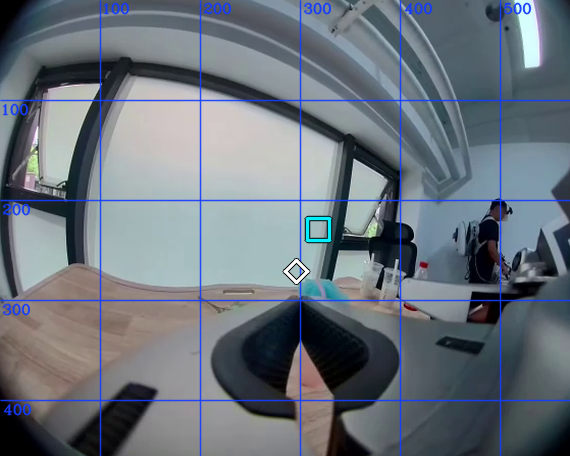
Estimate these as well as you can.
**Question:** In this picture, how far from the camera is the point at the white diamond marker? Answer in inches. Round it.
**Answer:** 44 inches

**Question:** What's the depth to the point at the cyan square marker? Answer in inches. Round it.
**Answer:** 45 inches

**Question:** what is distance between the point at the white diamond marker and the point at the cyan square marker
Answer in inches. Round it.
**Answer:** 14 inches

